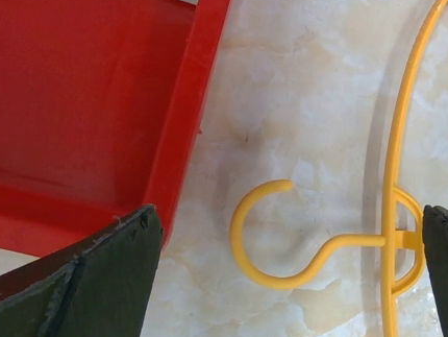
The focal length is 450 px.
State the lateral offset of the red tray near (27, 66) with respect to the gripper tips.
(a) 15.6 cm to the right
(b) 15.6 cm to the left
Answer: b
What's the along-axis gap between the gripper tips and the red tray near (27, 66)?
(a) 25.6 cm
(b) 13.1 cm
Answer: b
